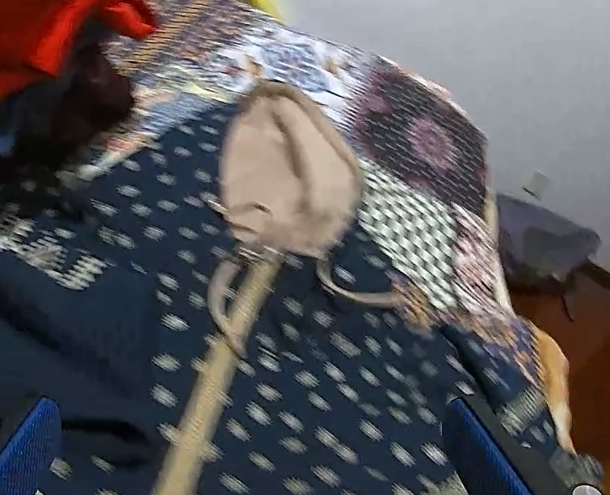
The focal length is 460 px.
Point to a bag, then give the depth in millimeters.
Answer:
[543,241], 1344 millimeters

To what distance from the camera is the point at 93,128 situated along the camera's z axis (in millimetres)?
370

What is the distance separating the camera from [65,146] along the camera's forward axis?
1.092 ft

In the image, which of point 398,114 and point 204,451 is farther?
point 398,114

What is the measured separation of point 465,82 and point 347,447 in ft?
4.57

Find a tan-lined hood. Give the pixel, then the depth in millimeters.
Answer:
(287,175), 426 millimeters

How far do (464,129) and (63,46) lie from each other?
655mm

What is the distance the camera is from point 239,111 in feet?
1.47

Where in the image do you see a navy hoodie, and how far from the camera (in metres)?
[299, 411], 0.272 metres

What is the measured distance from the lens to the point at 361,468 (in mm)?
230

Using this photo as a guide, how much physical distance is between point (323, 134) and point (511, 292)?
3.917 feet

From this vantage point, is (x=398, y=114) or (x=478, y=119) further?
(x=478, y=119)

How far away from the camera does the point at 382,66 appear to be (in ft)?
2.33

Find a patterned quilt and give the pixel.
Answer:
(417, 153)

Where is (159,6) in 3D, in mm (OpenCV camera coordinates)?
(-209, -371, 600)

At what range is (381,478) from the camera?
0.727ft

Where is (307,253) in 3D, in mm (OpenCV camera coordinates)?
(2, 4, 343)

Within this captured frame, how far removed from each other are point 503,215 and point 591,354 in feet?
2.07

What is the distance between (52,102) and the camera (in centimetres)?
27.6

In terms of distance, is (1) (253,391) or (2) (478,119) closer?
(1) (253,391)

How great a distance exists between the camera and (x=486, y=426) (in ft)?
0.31
